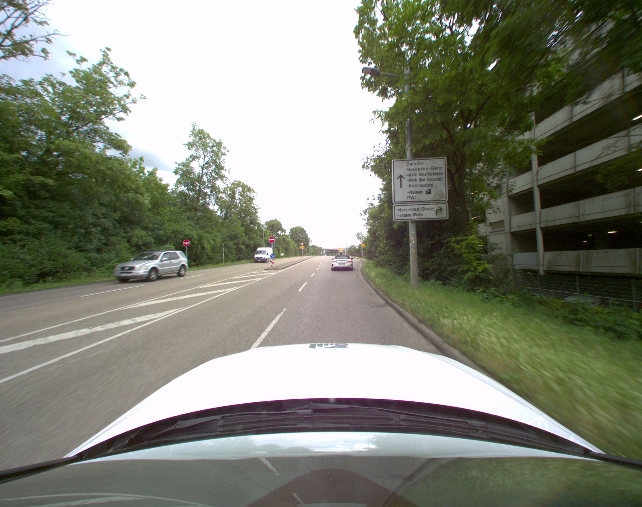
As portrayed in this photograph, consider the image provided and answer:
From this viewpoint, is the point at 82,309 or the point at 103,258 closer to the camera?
the point at 82,309

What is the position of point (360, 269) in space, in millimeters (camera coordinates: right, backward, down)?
(2737, -18832, 1351)

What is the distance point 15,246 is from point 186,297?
10.0 m

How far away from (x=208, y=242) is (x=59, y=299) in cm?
1961

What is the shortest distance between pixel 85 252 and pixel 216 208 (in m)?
28.3

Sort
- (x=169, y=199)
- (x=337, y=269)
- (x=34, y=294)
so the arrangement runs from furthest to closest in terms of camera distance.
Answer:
(x=169, y=199) > (x=337, y=269) > (x=34, y=294)

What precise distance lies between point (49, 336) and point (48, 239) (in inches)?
475

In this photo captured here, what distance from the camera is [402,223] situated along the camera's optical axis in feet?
42.3

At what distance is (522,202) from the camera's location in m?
18.9

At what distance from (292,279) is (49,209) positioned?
13112 millimetres

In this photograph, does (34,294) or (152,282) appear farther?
(152,282)

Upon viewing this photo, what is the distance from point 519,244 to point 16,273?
98.3ft

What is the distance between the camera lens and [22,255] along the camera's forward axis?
10982 millimetres

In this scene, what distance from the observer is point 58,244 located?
12.4 m

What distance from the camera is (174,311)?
6.33 metres

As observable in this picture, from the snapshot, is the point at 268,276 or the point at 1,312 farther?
the point at 268,276

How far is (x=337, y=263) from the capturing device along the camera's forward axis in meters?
19.3

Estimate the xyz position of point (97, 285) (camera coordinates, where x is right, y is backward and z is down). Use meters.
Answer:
(-10.91, -11.50, 1.56)

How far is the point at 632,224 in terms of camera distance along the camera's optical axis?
1613 cm

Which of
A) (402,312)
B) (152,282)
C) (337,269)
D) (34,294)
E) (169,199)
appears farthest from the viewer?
(169,199)

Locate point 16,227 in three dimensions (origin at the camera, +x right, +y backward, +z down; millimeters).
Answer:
(-14410, -11204, -1126)

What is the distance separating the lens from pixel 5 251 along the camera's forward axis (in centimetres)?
1049

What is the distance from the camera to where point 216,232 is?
29.5 m
